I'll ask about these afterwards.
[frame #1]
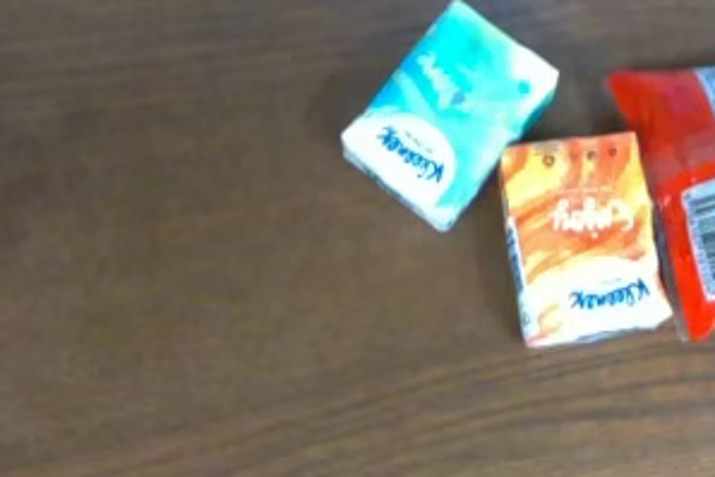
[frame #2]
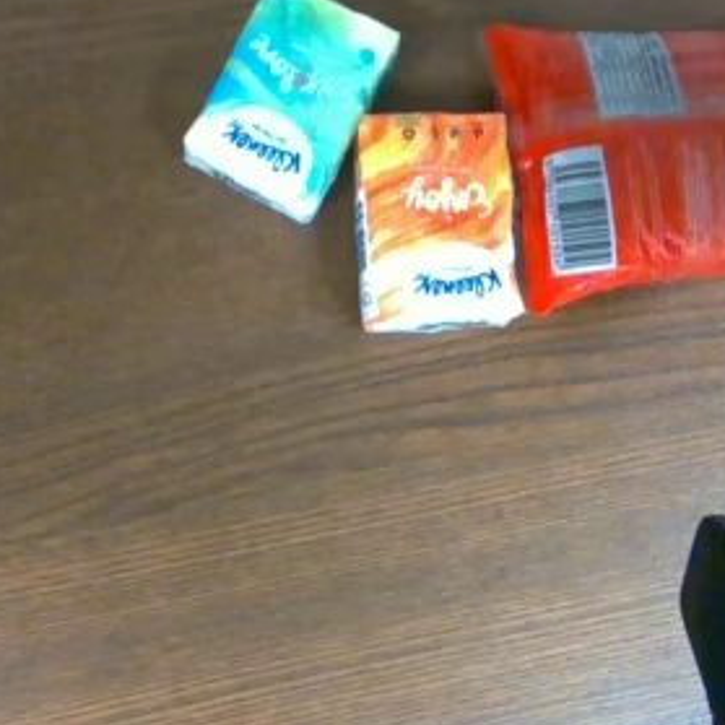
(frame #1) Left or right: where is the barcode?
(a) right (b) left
a
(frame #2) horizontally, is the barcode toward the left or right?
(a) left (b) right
b
